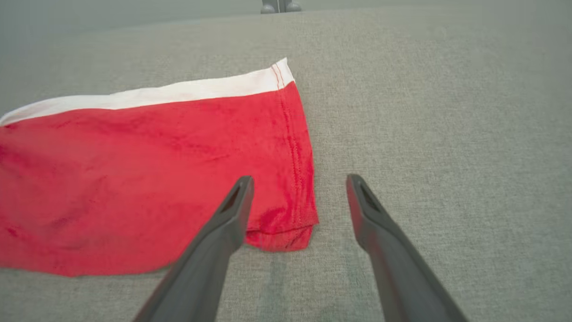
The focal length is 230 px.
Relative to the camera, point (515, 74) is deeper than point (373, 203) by 147 millimetres.
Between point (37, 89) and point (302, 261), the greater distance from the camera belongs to point (37, 89).
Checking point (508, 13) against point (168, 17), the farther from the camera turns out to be point (168, 17).
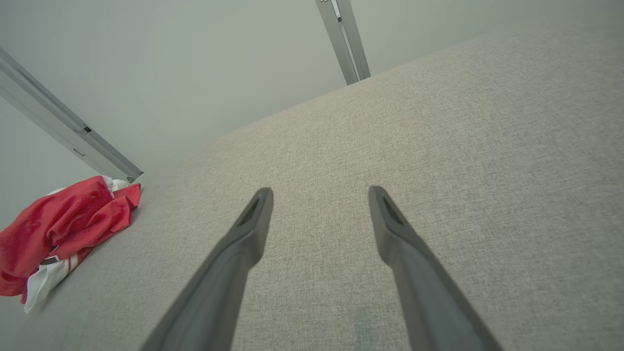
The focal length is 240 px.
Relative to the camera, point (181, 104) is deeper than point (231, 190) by 491 millimetres.
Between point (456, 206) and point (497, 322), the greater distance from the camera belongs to point (456, 206).
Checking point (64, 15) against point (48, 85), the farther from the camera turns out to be point (48, 85).
